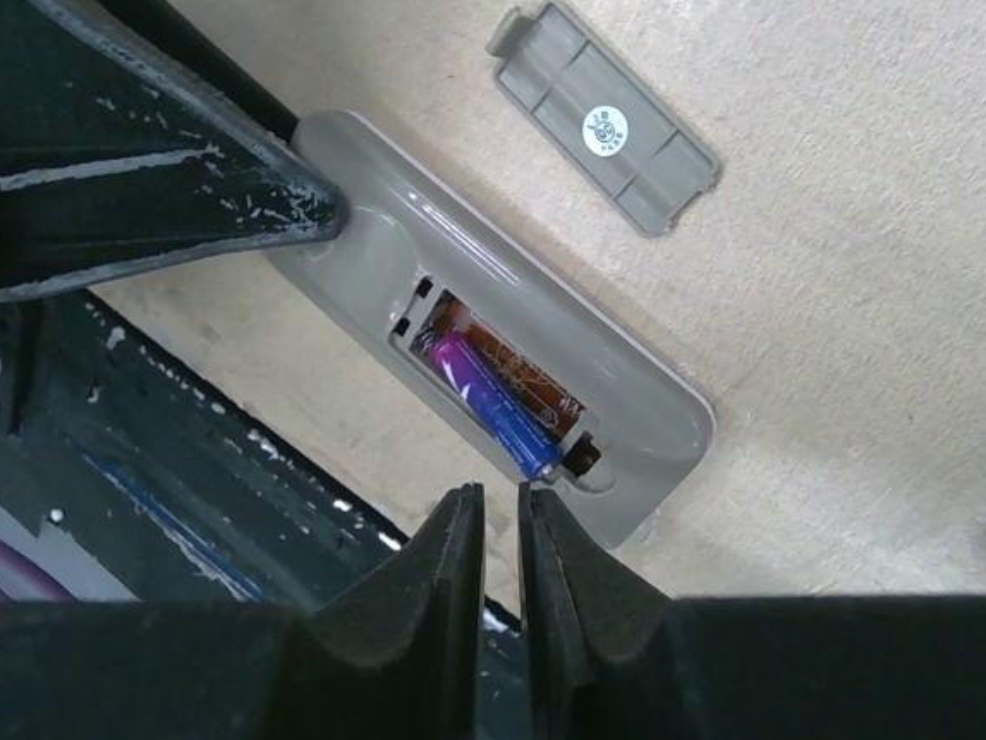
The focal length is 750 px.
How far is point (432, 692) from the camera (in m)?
0.078
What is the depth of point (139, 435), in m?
0.285
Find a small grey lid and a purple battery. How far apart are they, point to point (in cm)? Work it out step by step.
Small grey lid: at (566, 79), depth ≈ 17.3 cm
Purple battery: at (454, 357), depth ≈ 18.7 cm
Gap across the image ≈ 7.0 cm
Depth gap = 18.7 - 17.3 = 1.4 cm
Total distance = sqrt(gap across the image^2 + depth gap^2) = sqrt(7.0^2 + 1.4^2) = 7.1 cm
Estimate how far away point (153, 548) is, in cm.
29.4
